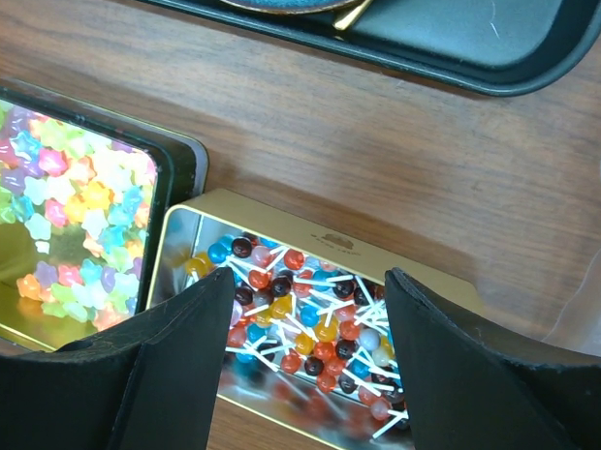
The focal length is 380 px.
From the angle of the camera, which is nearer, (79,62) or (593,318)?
(593,318)

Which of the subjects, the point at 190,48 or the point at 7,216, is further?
the point at 7,216

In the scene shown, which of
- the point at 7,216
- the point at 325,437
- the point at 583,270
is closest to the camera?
the point at 583,270

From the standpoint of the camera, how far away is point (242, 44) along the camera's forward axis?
0.752 feet

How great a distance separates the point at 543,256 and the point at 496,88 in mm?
105

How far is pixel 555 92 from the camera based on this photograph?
0.643 feet

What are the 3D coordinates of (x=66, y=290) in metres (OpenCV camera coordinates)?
(-0.184, 0.052, 0.301)

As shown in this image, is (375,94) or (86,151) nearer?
(375,94)

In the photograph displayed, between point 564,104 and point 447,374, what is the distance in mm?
184

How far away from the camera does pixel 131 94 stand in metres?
0.255

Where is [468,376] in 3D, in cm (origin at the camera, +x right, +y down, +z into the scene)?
(3.2, 2.9, 7.2)

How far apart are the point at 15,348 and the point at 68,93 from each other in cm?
24.3

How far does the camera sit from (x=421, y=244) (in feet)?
0.770

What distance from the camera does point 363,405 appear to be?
0.266 m

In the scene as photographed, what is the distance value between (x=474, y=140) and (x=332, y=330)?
0.480ft

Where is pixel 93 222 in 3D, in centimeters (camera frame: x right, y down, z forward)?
(-15.0, -0.2, 27.8)

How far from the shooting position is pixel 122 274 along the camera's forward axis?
0.915ft

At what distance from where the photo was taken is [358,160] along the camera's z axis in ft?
0.757

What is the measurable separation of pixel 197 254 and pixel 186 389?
0.183m

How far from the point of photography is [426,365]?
0.321 ft

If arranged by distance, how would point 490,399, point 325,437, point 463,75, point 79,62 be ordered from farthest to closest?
point 79,62 → point 325,437 → point 463,75 → point 490,399

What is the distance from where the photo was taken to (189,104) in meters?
0.247

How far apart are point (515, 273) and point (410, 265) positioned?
0.064 m
